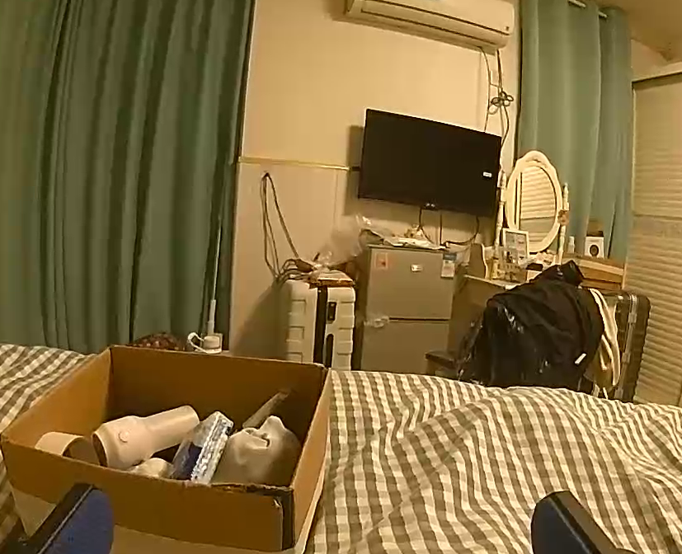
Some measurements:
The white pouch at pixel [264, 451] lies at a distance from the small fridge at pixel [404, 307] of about 178 cm.
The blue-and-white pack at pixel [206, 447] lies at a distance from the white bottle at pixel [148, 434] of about 7 cm.
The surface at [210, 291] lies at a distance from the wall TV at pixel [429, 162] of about 123 cm.
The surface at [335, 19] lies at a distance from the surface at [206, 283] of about 148 cm.
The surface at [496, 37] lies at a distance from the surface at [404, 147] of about 85 cm.
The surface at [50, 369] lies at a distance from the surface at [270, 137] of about 193 cm.
